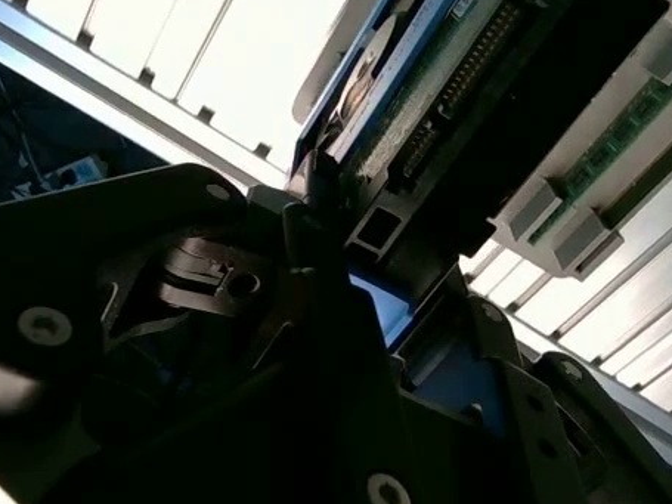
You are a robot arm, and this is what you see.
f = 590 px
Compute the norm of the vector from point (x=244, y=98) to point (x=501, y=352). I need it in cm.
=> 26.9 cm
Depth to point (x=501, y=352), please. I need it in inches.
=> 4.5 in
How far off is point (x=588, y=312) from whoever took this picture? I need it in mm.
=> 405 mm
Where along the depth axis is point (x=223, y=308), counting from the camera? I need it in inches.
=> 4.6 in
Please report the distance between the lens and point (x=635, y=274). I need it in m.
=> 0.387 m
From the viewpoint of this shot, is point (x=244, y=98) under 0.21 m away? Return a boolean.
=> False
